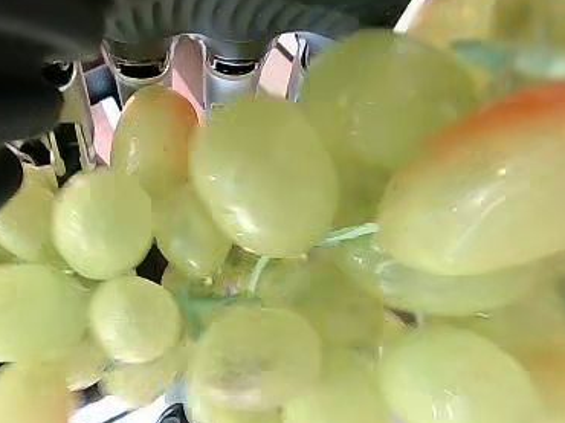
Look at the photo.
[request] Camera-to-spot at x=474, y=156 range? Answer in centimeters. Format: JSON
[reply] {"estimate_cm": 6.9}
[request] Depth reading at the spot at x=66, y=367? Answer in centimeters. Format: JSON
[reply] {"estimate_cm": 8.5}
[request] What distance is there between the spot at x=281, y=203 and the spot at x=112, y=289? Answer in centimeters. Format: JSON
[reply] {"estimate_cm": 3.6}
